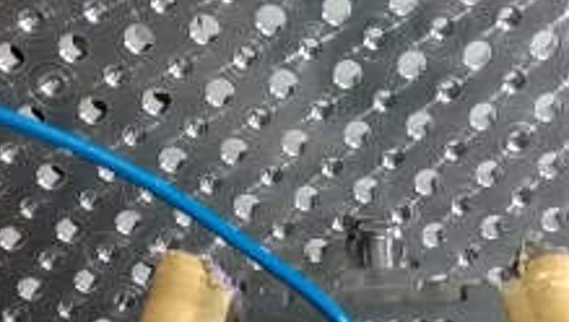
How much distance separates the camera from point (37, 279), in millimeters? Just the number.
276
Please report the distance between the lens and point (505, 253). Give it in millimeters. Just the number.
259
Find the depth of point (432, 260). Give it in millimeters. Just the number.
260
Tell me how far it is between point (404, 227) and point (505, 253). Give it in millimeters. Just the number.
36
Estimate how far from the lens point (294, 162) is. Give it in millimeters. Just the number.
250
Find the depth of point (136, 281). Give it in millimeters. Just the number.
273
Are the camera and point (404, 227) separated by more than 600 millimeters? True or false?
False.
